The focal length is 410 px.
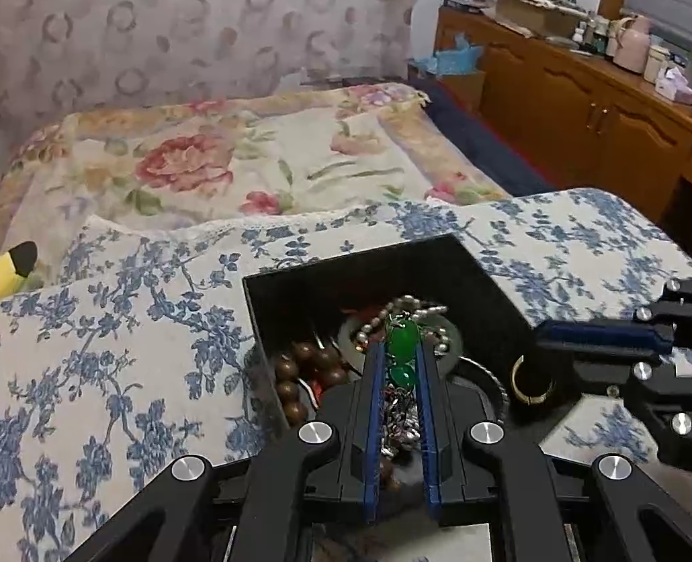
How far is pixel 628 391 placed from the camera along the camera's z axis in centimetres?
11.9

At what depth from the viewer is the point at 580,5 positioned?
1424 mm

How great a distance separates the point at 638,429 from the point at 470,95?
1824 millimetres

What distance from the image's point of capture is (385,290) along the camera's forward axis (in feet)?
0.824

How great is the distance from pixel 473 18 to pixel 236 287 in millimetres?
1975

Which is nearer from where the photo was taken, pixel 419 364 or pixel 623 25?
pixel 419 364

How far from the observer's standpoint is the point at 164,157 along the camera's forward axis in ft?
3.171

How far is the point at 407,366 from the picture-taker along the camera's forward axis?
0.414 feet

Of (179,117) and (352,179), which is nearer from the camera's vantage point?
(352,179)

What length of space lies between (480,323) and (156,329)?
0.676 ft

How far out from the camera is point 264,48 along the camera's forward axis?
5.663ft

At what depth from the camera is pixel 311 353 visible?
226 millimetres

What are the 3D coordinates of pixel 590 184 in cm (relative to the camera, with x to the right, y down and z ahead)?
(91.6, -35.7, 132.9)

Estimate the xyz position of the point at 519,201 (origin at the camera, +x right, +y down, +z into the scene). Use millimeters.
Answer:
(171, -79, 380)

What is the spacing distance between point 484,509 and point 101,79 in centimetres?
209.3

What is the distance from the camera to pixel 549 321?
0.519ft

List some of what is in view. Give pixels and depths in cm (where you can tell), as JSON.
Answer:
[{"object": "cluttered wooden dresser", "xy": [603, 109], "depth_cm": 116.8}, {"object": "floral blanket", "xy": [240, 163], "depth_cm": 95.0}, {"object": "gold ring", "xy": [533, 383]}, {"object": "black open box", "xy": [267, 304], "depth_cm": 22.4}, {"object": "dark round dish", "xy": [486, 381]}]

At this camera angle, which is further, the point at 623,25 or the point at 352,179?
the point at 623,25
